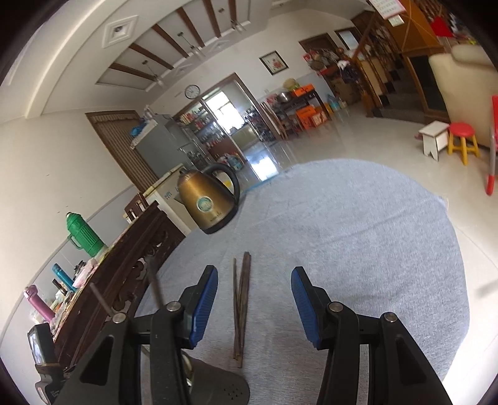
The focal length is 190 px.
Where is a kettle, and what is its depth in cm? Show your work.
Pixel: (210, 203)
Edges: (202, 171), (224, 226)
Size in pixels = sqrt((224 - 202)^2 + (226 - 171)^2) = 59 px
Actual size ≈ 19.6 cm
Depth = focal length * actual size / size in pixels = 190 * 19.6 / 59 = 63.1 cm
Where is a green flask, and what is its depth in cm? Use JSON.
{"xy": [96, 246], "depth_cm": 80.9}
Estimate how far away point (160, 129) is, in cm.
244.2
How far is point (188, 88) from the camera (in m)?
3.575
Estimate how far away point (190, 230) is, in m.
1.787
